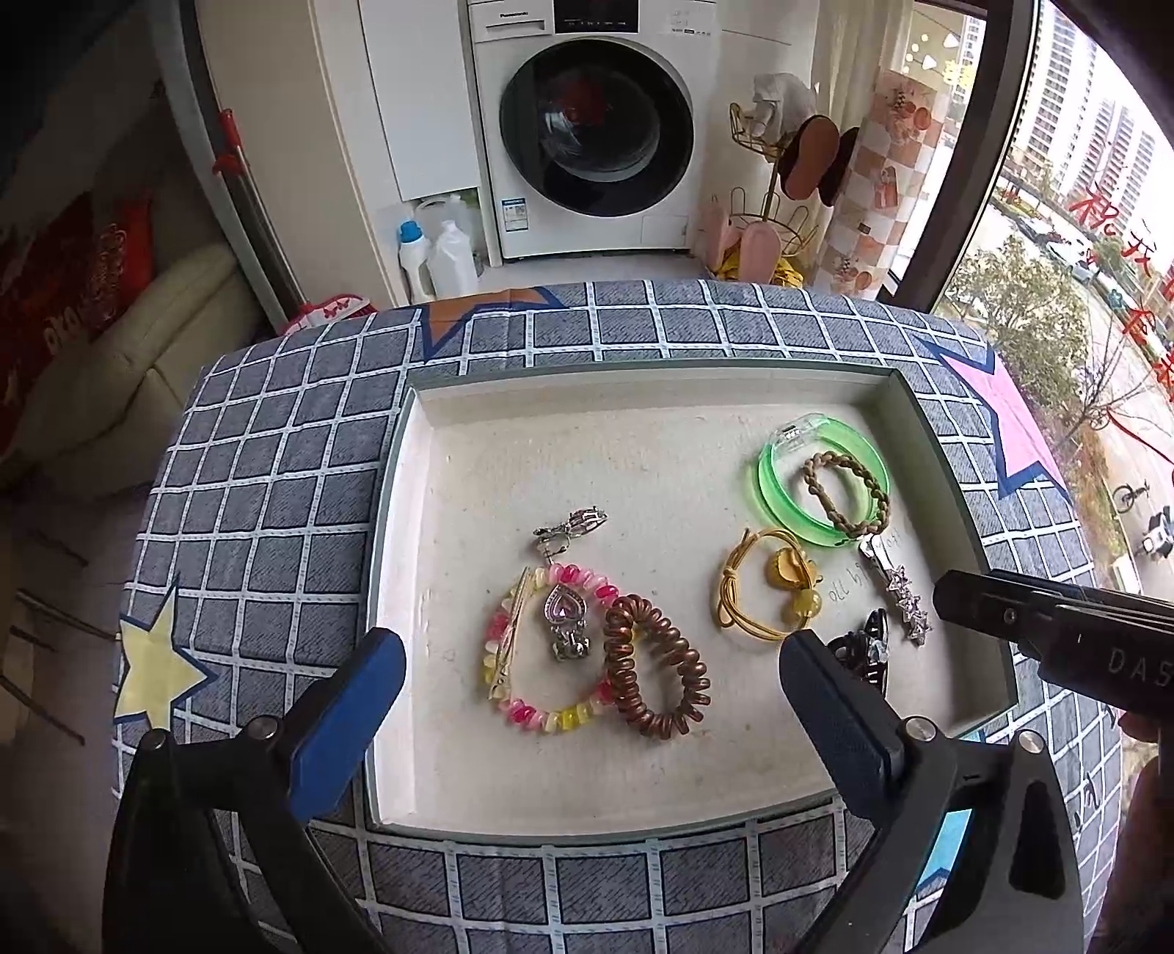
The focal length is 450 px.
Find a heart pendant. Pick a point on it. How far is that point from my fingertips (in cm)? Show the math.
Where the fingertips would meet: at (591, 619), depth: about 13.1 cm
Heart pendant: at (564, 610), depth: about 19.0 cm
Forward = object depth - fingertip depth = 19.0 - 13.1 = 5.9 cm
Right of the fingertips: about -1.1 cm
Down from the fingertips: about 1.1 cm
Straight-line distance = sqrt(forward^2 + right^2 + down^2) = sqrt(5.9^2 + (-1.1)^2 + 1.1^2) = 6.1 cm
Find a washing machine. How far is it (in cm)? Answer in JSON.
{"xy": [593, 125], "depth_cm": 79.6}
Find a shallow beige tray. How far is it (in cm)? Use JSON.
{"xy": [660, 448], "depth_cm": 23.5}
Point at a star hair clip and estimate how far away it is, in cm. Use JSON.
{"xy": [897, 588], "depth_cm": 19.0}
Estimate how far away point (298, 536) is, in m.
0.22
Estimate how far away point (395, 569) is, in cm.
18.9
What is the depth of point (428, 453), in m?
0.24
